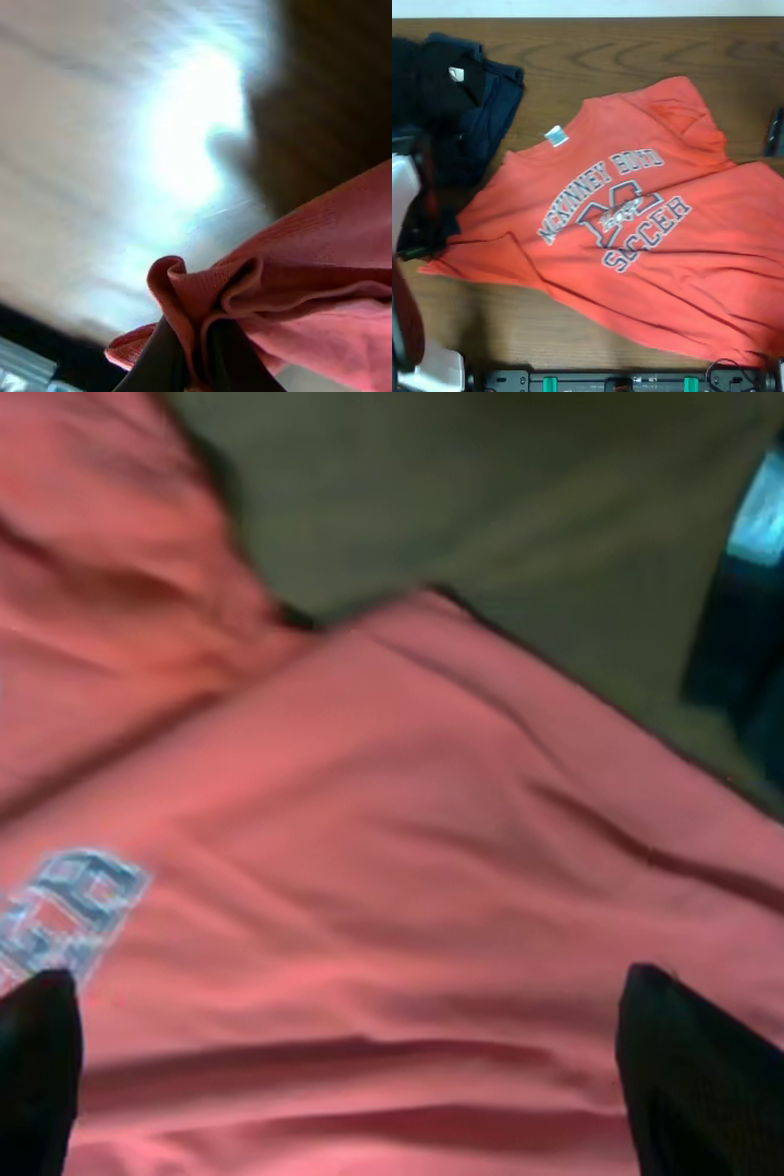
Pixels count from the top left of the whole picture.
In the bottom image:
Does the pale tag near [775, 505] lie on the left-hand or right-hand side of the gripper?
right
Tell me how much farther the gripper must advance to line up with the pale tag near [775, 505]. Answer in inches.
9.8
